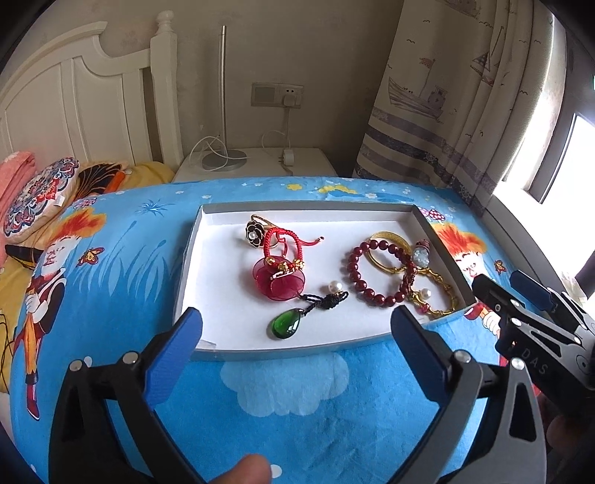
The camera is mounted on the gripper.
(1) Say the depth of the shallow grey tray @ (328,248). [cm]
Write "n/a" for anything that's not in the picture.
Solution: 25.9
(2) How far into the scene is the blue cartoon bedsheet @ (298,402), counting from the camera in cm? Write "n/a" for anything that's not in the picture.
Solution: 14.6
(3) From this vantage point, how far off is the spot at (140,84) in cm?
Solution: 48.0
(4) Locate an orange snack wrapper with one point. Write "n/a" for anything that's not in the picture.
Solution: n/a
(5) The green teardrop pendant @ (285,324) is how far from the spot at (147,271) in cm? Write "n/a" for anything that's not in the picture.
Solution: 15.9
